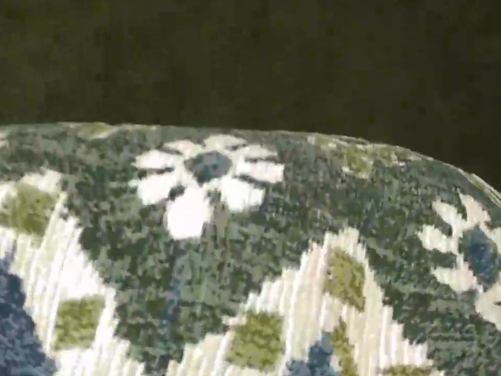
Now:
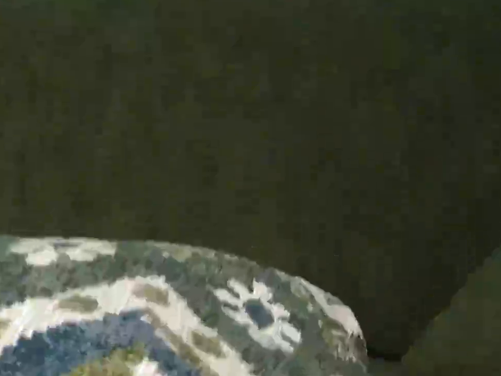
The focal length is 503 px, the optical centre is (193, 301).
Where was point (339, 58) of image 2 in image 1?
out of view
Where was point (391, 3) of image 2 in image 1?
out of view
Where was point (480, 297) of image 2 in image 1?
out of view
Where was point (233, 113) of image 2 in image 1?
[355, 9]
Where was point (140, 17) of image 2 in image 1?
out of view
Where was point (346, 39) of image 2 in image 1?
out of view
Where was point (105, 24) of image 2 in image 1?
out of view
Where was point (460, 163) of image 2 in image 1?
out of view
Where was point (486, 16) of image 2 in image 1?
out of view
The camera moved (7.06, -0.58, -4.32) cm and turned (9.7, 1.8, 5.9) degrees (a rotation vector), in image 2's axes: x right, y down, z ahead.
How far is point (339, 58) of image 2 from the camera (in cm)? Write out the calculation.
Match in image 1: out of view, so can't triangulate
Estimated depth ≈ 51.9 cm
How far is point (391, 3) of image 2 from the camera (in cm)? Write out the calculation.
Match in image 1: out of view, so can't triangulate
Estimated depth ≈ 51.3 cm
